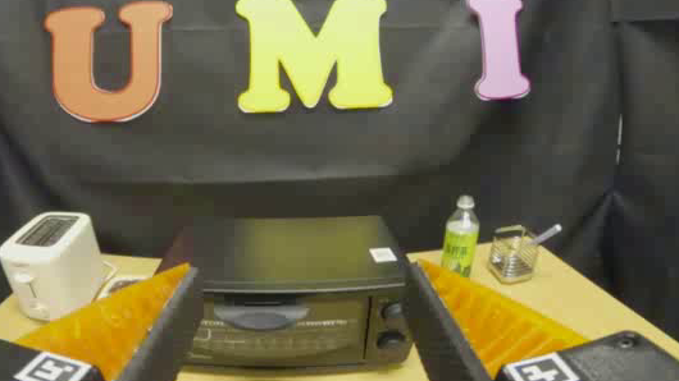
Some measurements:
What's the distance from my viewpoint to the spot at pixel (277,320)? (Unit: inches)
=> The camera is 17.2 in from the spot at pixel (277,320).
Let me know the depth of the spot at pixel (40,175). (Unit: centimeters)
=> That's 78.9 cm.
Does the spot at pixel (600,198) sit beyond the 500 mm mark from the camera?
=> Yes
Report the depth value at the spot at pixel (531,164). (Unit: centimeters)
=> Maybe 101.7 cm.
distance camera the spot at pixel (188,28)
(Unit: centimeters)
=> Approximately 79.3 cm.
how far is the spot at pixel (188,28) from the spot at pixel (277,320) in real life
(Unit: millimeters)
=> The distance is about 721 mm.
